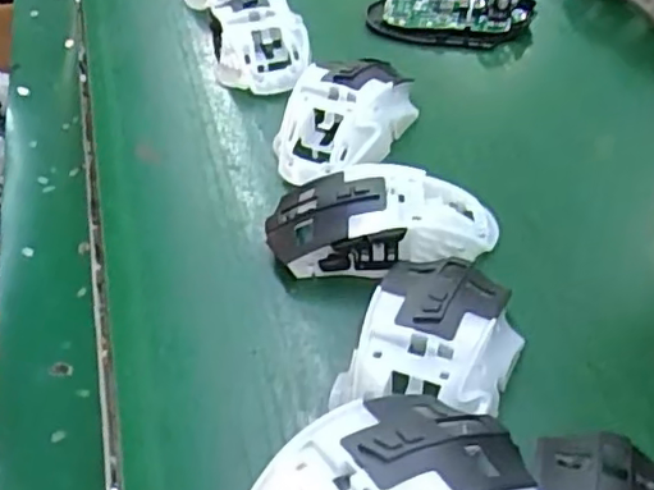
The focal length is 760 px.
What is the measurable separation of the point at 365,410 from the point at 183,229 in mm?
193

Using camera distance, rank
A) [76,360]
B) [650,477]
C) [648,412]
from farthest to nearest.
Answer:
[76,360] > [648,412] > [650,477]

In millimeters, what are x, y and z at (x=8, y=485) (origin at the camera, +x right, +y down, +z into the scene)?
(-134, 101, 319)

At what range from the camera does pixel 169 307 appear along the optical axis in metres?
0.392

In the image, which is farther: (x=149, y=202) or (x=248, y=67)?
(x=248, y=67)

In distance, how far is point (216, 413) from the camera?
0.339m

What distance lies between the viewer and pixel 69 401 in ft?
1.136

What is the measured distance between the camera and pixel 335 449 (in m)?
0.259

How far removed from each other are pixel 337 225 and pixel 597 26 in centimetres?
32.5

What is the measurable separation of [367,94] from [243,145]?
0.087 metres

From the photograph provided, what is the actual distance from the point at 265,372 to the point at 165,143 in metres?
0.191

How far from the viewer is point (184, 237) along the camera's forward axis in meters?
0.427

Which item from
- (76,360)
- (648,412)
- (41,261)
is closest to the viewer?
(648,412)

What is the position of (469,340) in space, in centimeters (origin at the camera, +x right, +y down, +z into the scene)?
(5.9, 4.0, 31.9)

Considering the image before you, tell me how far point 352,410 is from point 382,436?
2.1 centimetres

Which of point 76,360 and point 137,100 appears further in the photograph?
point 137,100

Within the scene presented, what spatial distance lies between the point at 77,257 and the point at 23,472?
0.408 ft

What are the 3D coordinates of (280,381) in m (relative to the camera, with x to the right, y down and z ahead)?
(-0.021, 0.062, 0.348)

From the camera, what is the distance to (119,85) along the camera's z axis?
0.557 meters

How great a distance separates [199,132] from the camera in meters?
0.489

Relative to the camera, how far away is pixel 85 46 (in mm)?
577

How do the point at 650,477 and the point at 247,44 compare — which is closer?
the point at 650,477

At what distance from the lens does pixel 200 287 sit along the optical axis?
0.400 meters
